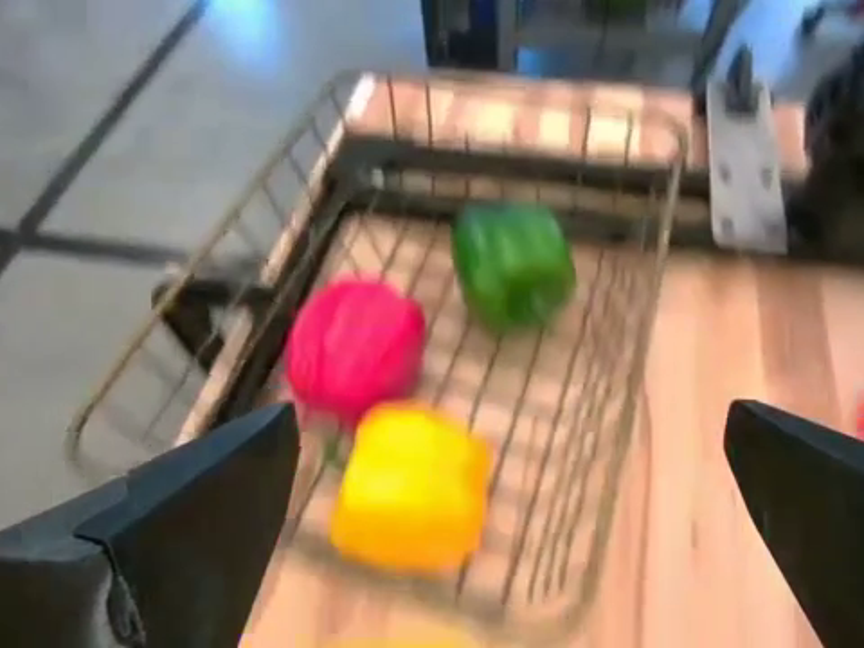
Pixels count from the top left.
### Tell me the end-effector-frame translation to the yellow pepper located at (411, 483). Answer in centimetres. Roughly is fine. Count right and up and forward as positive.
[-3, -10, 13]

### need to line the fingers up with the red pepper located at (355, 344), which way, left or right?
left

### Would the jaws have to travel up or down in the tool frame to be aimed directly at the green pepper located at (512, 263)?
down

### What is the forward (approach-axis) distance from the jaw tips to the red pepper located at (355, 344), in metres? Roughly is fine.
0.20

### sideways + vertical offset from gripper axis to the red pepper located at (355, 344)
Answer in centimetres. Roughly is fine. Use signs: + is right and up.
[-7, -6]

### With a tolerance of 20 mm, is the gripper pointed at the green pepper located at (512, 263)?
No.

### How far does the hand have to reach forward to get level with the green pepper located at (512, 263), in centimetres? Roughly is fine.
25

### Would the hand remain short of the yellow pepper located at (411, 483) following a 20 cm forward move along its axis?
No.

